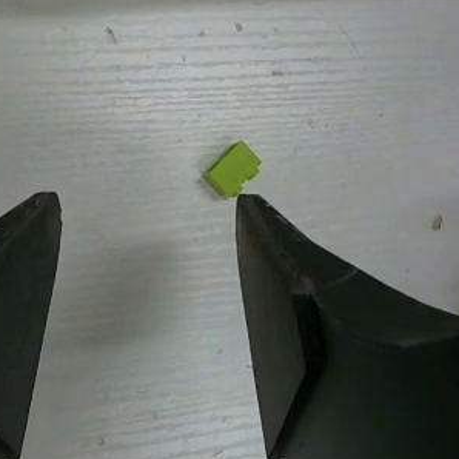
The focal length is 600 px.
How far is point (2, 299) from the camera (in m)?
0.101
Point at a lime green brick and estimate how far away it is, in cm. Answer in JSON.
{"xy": [234, 167], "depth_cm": 18.9}
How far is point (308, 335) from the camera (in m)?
0.076
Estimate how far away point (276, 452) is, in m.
0.100
